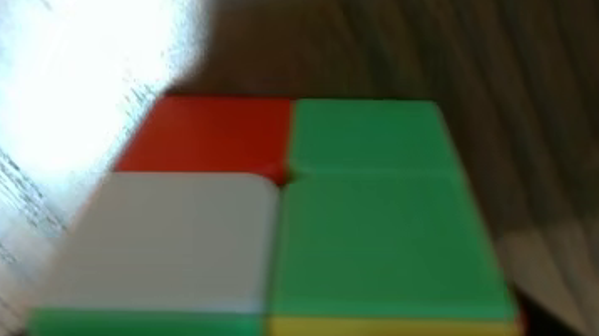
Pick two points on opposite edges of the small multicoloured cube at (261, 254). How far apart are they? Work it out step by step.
Real size ≈ 4.9 cm
Edge pixels: (61, 254), (492, 254)
Size in the image = 492 - 61 = 431 px
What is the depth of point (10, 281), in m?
0.121
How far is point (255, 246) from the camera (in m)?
0.061
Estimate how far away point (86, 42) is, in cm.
9.4
